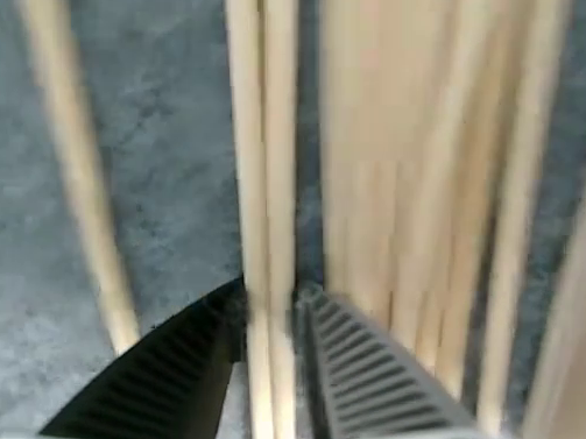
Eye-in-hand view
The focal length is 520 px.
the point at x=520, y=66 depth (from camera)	10.3 cm.
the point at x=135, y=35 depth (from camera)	9.7 cm.
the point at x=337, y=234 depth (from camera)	11.5 cm.
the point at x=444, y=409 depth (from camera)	8.6 cm.
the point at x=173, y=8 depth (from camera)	9.5 cm.
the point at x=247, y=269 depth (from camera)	11.8 cm.
